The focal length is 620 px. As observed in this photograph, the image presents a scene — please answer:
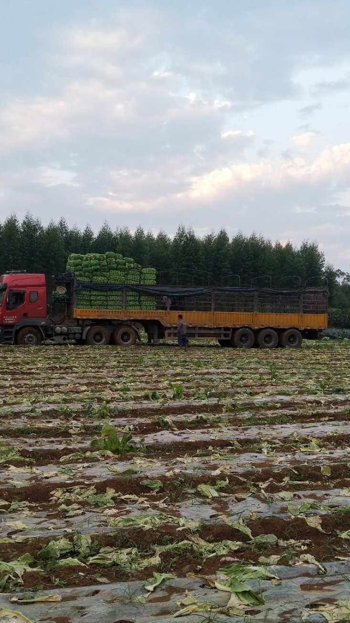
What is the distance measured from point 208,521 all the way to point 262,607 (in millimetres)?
1588

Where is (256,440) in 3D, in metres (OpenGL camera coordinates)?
(1.16, -1.83, -8.81)

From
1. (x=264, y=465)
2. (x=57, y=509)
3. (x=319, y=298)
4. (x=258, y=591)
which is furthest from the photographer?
(x=319, y=298)

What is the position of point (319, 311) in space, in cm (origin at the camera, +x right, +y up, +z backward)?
(757, -3, -3248)

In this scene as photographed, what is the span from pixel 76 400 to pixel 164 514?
6990 mm

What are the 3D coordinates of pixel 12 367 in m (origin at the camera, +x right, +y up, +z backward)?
(-4.85, -1.69, -18.61)

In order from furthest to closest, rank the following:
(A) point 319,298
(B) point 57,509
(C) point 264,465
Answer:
(A) point 319,298
(C) point 264,465
(B) point 57,509

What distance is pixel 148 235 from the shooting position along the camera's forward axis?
6752cm

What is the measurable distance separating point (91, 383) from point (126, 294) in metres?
13.7

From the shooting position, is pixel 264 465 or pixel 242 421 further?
pixel 242 421

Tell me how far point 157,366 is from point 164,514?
14.1 m

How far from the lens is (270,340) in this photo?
31.5 metres

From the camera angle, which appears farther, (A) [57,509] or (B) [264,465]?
(B) [264,465]

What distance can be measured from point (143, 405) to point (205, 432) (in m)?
2.72

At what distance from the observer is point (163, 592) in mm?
4006

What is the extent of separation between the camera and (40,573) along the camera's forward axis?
14.1ft

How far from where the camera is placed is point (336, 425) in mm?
10081

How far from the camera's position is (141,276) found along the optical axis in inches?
1150

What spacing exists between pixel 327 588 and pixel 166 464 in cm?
353

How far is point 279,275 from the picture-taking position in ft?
230

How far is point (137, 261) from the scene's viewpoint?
61.6 meters

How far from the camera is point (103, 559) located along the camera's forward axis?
4560 mm

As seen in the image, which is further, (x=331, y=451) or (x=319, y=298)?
(x=319, y=298)
